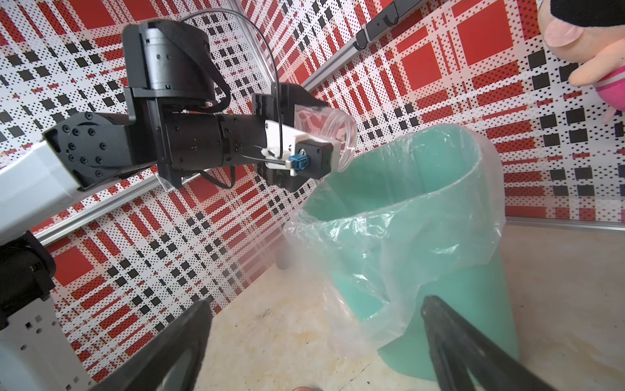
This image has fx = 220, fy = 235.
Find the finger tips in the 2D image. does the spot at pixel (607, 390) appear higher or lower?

lower

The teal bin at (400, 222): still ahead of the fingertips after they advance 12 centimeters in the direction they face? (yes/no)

no

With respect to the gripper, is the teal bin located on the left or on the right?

right

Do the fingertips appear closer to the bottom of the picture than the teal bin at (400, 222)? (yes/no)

yes

